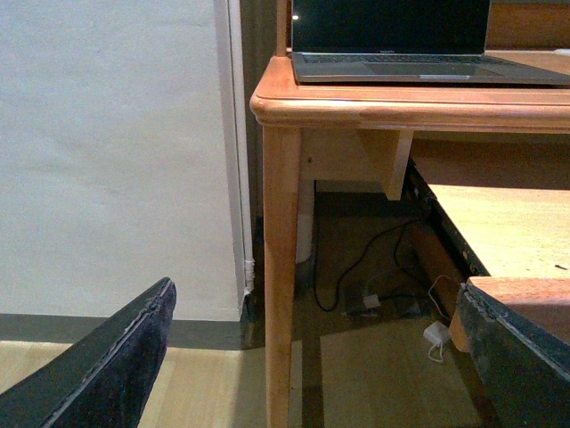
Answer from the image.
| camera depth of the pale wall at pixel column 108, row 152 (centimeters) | 66.7 |
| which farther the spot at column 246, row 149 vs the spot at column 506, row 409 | spot at column 246, row 149 |
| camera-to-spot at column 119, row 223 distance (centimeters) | 75.0 |
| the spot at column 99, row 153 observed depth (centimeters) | 66.9 |
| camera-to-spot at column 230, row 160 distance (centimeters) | 70.3 |
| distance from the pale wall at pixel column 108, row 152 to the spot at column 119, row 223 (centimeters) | 16.0 |
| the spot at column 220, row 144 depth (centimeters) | 66.6 |
